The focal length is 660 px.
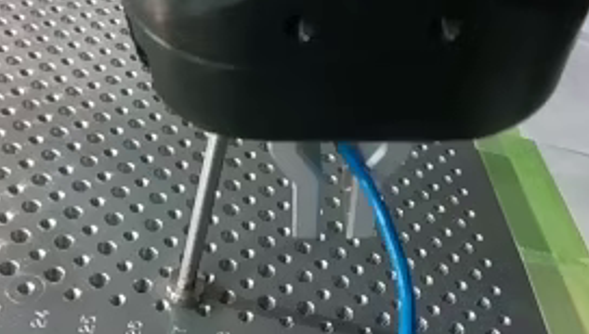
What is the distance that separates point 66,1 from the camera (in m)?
0.48

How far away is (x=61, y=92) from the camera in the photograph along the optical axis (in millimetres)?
400

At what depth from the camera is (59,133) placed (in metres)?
0.38

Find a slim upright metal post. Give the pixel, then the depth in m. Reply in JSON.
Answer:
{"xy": [202, 204], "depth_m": 0.272}

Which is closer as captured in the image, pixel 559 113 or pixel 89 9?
pixel 89 9

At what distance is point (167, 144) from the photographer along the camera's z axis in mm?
389

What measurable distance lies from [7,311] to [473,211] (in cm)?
27.3

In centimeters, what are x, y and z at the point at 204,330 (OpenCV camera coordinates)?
(-4.1, 7.5, 29.9)

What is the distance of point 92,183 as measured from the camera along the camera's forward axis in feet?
1.15

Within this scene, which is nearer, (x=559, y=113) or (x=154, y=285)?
(x=154, y=285)

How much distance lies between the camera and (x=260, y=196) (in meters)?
0.38

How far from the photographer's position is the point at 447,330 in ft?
1.10

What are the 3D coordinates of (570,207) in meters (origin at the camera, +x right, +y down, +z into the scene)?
(0.185, 0.027, 0.444)

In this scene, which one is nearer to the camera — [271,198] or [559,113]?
[271,198]

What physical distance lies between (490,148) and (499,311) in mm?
152

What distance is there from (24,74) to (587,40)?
572 millimetres

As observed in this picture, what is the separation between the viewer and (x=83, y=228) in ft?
1.07

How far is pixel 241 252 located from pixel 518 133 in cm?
26.2
